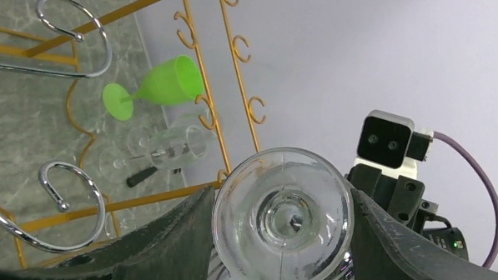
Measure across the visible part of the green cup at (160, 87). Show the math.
True size ≈ 18.8 cm
Edges: (106, 109), (200, 72)
Apparent size = sqrt((200 - 106)^2 + (109 - 72)^2) = 101 px
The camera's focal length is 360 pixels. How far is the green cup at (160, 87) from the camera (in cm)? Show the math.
Distance from the camera = focal length * true size / apparent size = 360 * 18.8 / 101 = 67.0 cm
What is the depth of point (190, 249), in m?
0.10
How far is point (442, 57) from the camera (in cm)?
70.8
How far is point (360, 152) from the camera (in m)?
0.32
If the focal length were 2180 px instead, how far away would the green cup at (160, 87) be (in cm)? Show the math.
Distance from the camera = focal length * true size / apparent size = 2180 * 18.8 / 101 = 405.8 cm
